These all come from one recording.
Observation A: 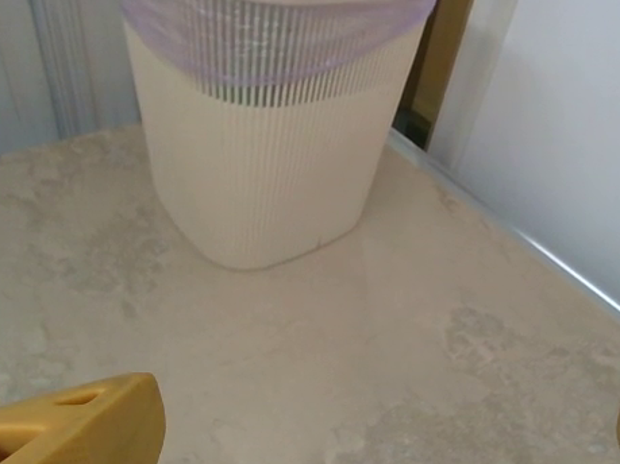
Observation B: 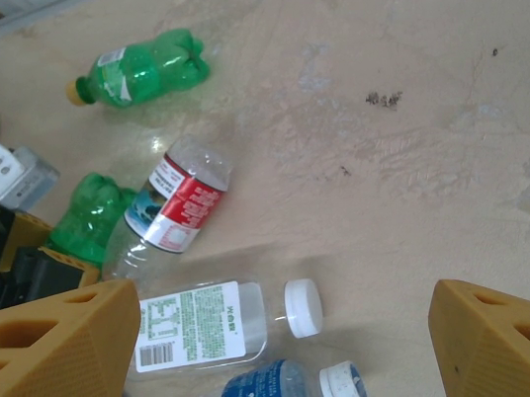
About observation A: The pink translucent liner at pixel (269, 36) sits 12.3 inches from the gripper's fingertips.
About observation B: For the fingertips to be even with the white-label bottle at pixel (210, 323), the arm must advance 5.3 inches.
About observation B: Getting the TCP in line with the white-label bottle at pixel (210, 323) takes 2.2 inches left and 6.7 inches down.
